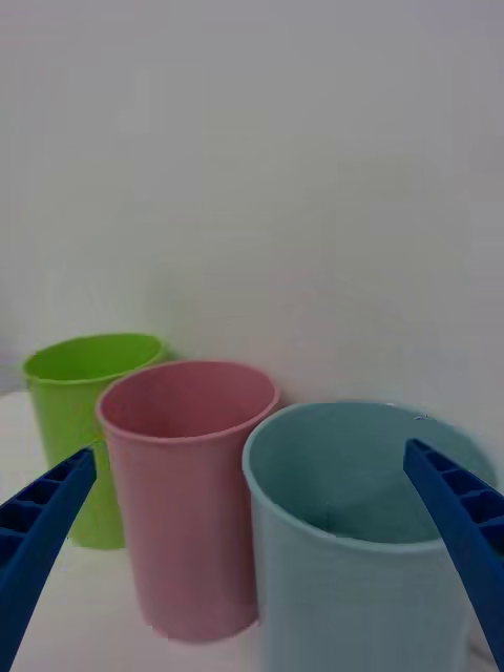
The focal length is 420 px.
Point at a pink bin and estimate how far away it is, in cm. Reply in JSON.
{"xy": [175, 448], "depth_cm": 30.1}
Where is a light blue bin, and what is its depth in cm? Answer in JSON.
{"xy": [343, 553], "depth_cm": 21.0}
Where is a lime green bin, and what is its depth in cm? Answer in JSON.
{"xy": [63, 389], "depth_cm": 41.3}
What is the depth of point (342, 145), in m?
0.329
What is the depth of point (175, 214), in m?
0.475
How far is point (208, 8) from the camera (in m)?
0.375
